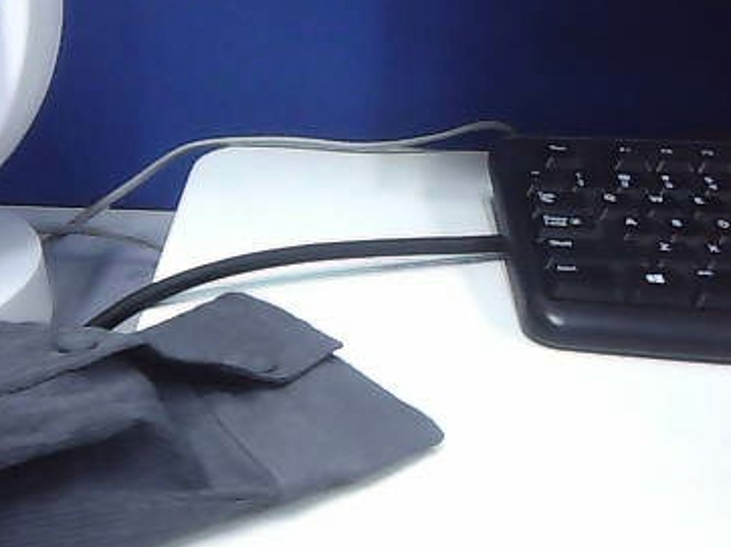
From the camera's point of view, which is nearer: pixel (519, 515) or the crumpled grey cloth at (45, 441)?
The crumpled grey cloth at (45, 441).
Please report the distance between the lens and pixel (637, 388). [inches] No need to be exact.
13 in.
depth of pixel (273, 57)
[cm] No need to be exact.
51 cm.
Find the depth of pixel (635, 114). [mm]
546 mm.
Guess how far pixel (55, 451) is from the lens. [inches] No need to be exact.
8 in.
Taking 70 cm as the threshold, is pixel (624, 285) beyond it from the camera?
No.
